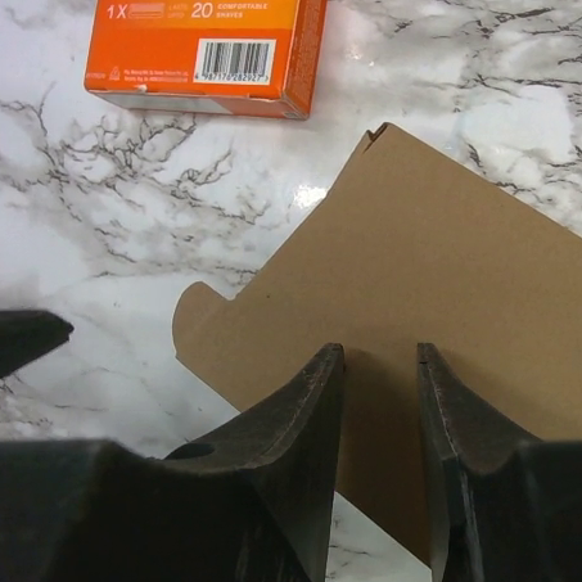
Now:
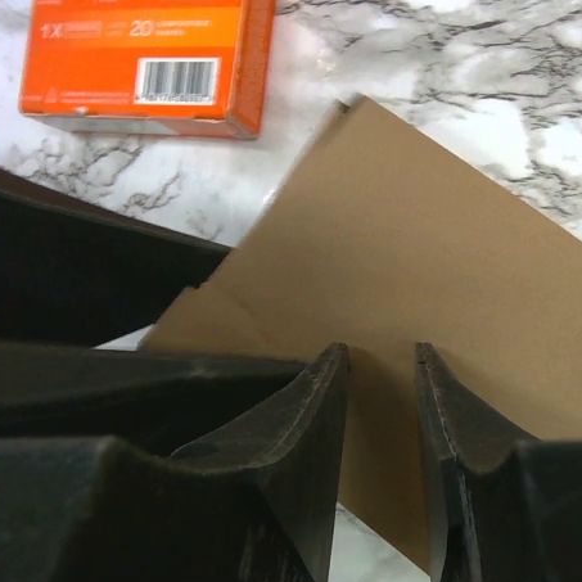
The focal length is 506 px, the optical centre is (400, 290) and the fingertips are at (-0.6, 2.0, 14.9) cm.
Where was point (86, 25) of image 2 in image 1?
[150, 6]
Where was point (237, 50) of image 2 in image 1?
[293, 33]
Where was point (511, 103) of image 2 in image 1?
[557, 89]
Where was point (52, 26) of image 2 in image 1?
[117, 7]
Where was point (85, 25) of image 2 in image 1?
[149, 6]
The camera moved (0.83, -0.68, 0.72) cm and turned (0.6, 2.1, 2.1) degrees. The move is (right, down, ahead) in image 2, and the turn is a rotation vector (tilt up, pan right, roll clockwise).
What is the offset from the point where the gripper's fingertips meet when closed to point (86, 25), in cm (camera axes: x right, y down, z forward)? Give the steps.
Same point in image 1: (150, 6)
Lens distortion: small
With the camera's turn undone = (150, 6) rotated by (-0.6, -2.1, -2.1) degrees = (118, 17)
Shift in x = 118 - 86 = 32 px
Pixels from centre = 118 - 400 = -282 px
Depth = (focal length * move right - pixels from centre * move ahead) / shift = (506 * 0.83 - (-282) * 0.72) / 32 = (419.98 - (-203.04)) / 32 = 623.02 / 32 = 19.5 cm
Right of the camera: about -12.3 cm
Down from the camera: about -10.4 cm
Offset = (right, down, depth) - fingertips = (-12.3, -10.4, 19.5) - (-0.6, 2.0, 14.9) = (-11.7, -12.4, 4.6) cm
If I closed now, would that point be between the fingertips? no
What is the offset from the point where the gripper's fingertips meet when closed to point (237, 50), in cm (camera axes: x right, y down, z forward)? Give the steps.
Same point in image 1: (293, 33)
Lens distortion: small
With the camera's turn undone = (293, 33) rotated by (-0.6, -2.1, -2.1) degrees = (265, 42)
Shift in x = 265 - 237 = 28 px
Pixels from centre = 265 - 400 = -135 px
Depth = (focal length * move right - pixels from centre * move ahead) / shift = (506 * 0.83 - (-135) * 0.72) / 28 = (419.98 - (-97.2)) / 28 = 517.18 / 28 = 18.5 cm
Right of the camera = (x - centre x) * depth / focal length = (237 - 400) * 18.5 / 506 = -6.0 cm
Down from the camera = (y - centre y) * depth / focal length = (50 - 290) * 18.5 / 506 = -8.8 cm
Offset = (right, down, depth) - fingertips = (-6.0, -8.8, 18.5) - (-0.6, 2.0, 14.9) = (-5.4, -10.8, 3.6) cm
If I closed now, would that point be between the fingertips? no
